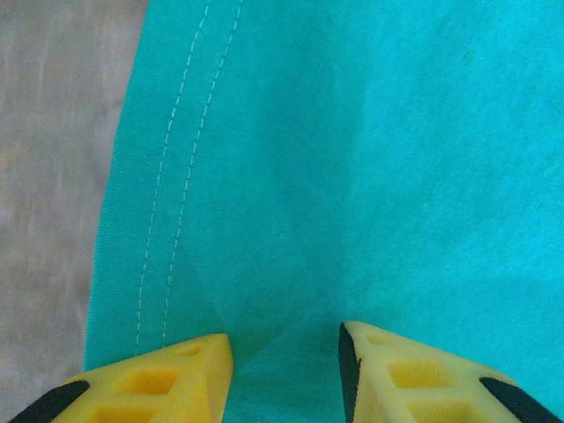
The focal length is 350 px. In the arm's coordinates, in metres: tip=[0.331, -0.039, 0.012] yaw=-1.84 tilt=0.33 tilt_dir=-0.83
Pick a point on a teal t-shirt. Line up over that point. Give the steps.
Teal t-shirt: pixel (352, 132)
Where the gripper would land: (282, 340)
Error right in the image ≈ 0.018 m
Error up in the image ≈ 0.054 m
Image right, in the arm's axes = (cos(yaw), sin(yaw)) = (cos(-1.84), sin(-1.84)) = (-0.266, -0.964)
Image up, in the arm's axes = (-sin(yaw), cos(yaw)) = (0.964, -0.266)
Move = error right × image right + error up × image up = 0.018 × (-0.266, -0.964) + 0.054 × (0.964, -0.266) = (0.047, -0.032) m
New position = tip + move = (0.331, -0.039) + (0.047, -0.032) = (0.378, -0.071) m
Distance to move = √(0.047² + (-0.032)²) = 0.057 m
Lined up before the move (within 0.02 m)? 0.057 ≥ 0.02, so no
